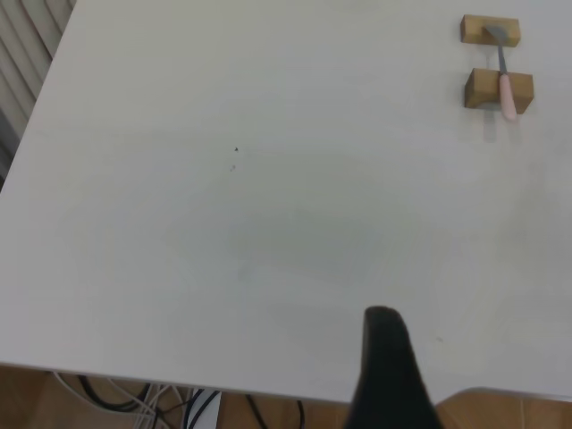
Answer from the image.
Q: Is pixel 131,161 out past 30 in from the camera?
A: No
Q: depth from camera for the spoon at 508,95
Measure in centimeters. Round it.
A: 54 cm
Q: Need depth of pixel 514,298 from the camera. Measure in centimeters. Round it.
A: 49 cm
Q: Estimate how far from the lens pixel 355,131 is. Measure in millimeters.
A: 564 mm
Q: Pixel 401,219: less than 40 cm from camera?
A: No
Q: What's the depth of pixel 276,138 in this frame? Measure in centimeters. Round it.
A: 56 cm
